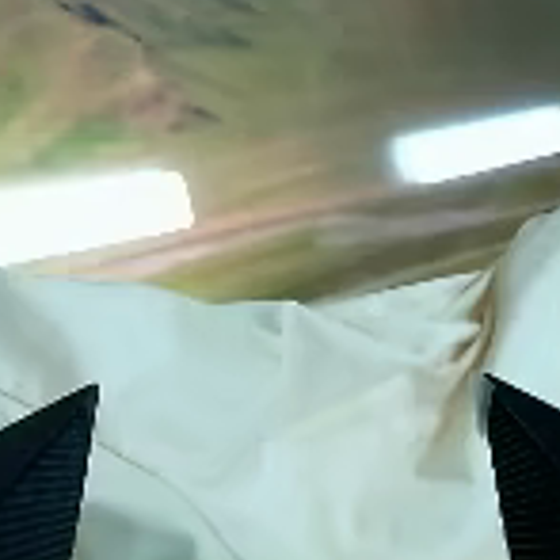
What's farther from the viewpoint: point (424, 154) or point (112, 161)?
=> Point (424, 154)
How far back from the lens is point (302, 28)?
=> 53.4 cm
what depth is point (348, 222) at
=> 53.1 cm
